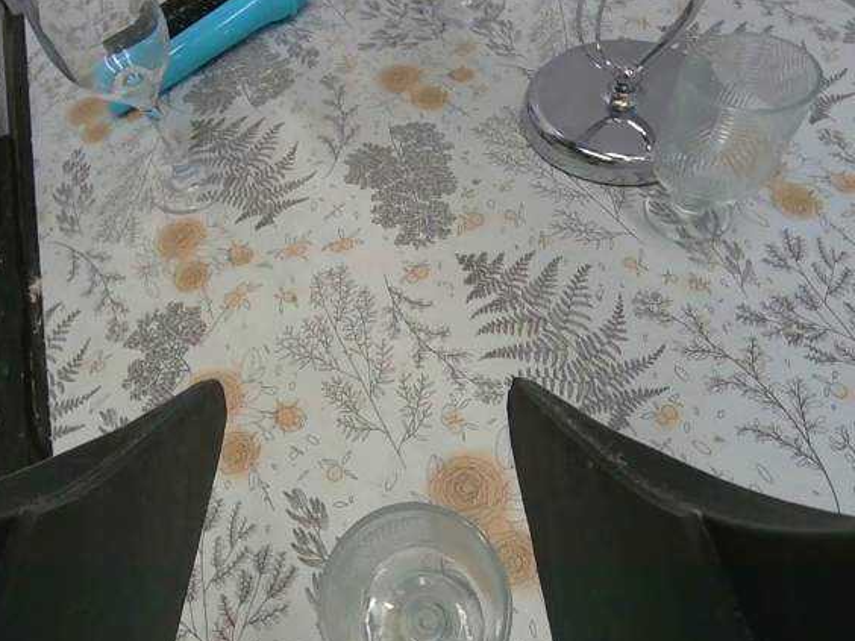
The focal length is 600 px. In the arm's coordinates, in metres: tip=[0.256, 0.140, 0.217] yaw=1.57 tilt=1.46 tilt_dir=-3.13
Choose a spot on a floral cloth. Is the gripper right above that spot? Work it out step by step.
Floral cloth: pixel (391, 261)
Where the gripper would land: (397, 498)
Offset right in the picture ≈ -0.009 m
Offset up in the picture ≈ 0.200 m
Picture right, in the arm's axes = (cos(yaw), sin(yaw)) = (cos(1.57), sin(1.57)) = (0.001, 1.000)
Picture up, in the arm's axes = (-sin(yaw), cos(yaw)) = (-1.000, 0.001)
Move = offset right × picture right + offset up × picture up = -0.009 × (0.001, 1.000) + 0.200 × (-1.000, 0.001) = (-0.200, -0.009) m
New position = tip + move = (0.256, 0.140) + (-0.200, -0.009) = (0.056, 0.131) m
Distance to move = √((-0.200)² + (-0.009)²) = 0.200 m
Lined up (within 0.02 m)? 0.200 ≥ 0.02, so no
